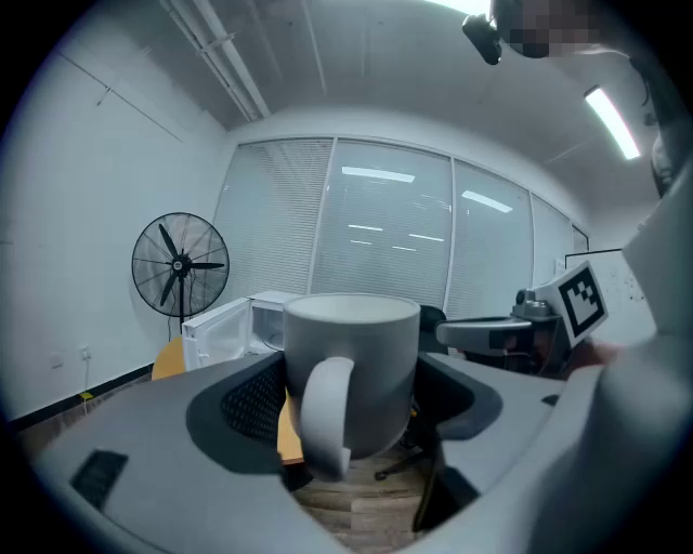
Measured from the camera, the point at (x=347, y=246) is 4.1 ft away.
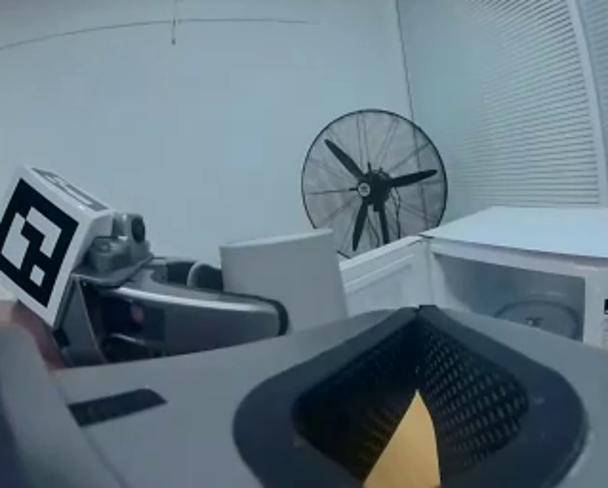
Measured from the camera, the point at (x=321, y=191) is 4.9 ft away.
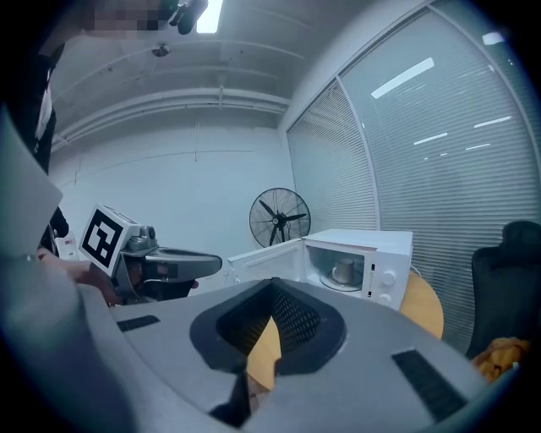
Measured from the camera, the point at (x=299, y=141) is 5.1 ft away.
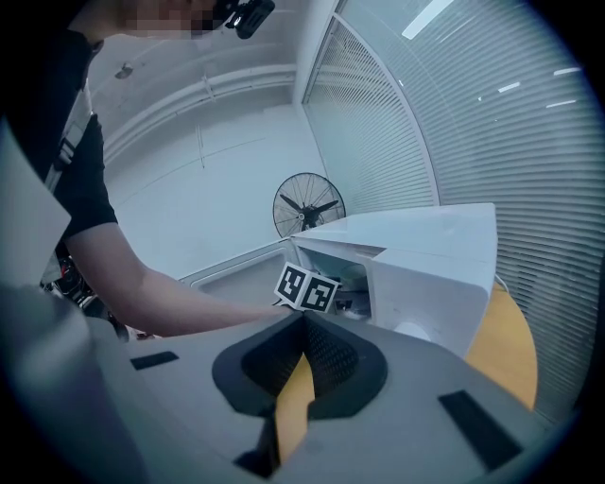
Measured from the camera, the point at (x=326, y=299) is 0.8 ft away.
